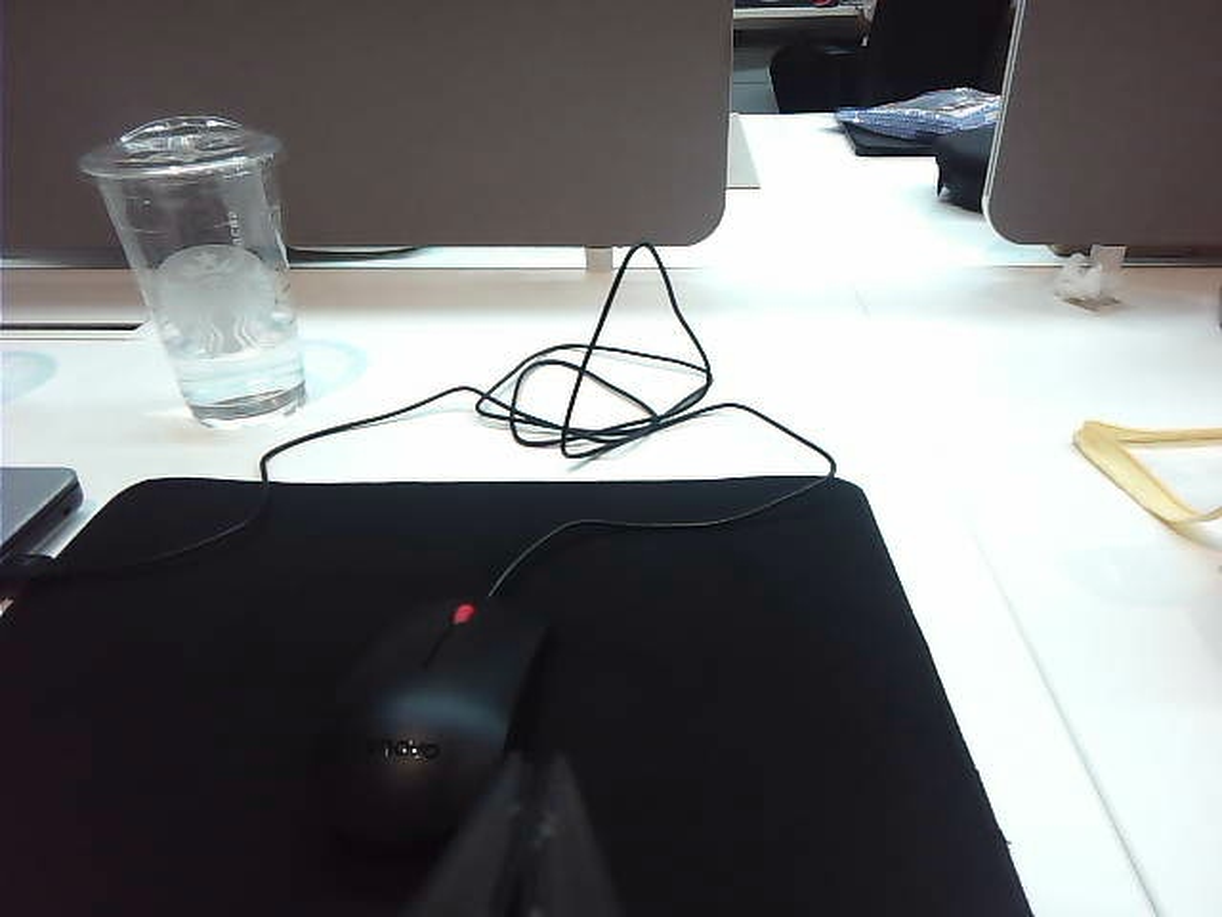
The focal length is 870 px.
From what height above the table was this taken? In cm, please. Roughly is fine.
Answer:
~23 cm
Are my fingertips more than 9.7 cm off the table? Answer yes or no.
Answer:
yes
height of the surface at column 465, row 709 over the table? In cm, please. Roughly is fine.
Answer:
~3 cm
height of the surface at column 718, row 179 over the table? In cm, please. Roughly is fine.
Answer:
~8 cm
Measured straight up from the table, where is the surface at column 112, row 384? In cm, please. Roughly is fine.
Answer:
~0 cm
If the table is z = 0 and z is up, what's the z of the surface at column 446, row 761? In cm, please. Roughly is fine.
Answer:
~3 cm
